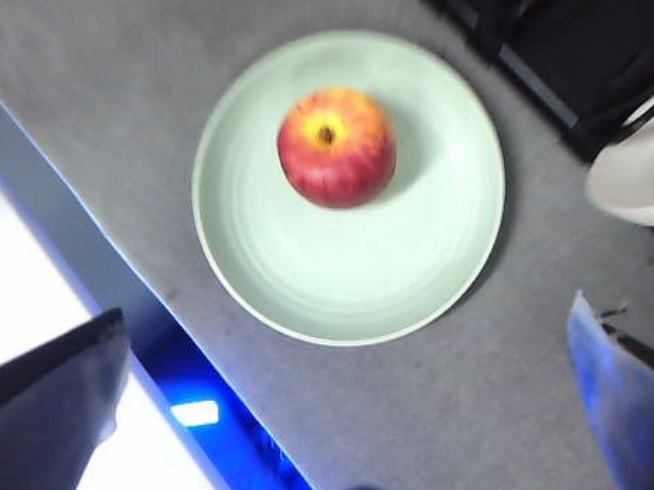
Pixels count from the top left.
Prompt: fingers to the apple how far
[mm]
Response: 242 millimeters

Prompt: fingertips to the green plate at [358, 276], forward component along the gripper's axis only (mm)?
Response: 261 millimeters

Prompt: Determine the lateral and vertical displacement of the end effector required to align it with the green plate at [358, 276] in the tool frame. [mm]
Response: Right 3 millimeters; down 125 millimeters

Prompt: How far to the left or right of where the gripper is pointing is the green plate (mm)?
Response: Right 3 millimeters

